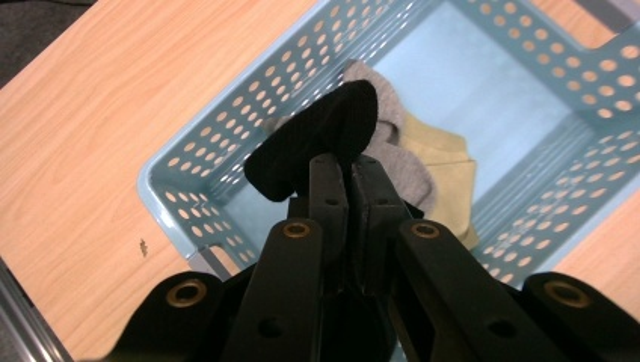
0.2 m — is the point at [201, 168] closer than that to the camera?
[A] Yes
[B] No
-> [B]
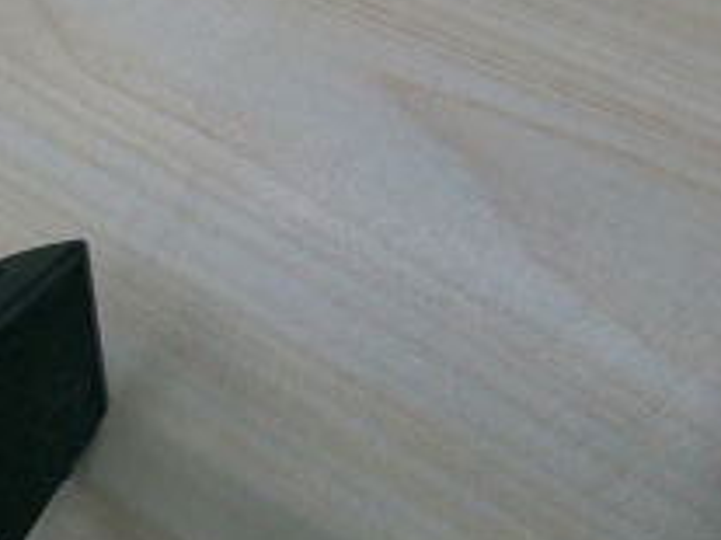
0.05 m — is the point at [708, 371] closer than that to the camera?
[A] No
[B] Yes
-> [A]
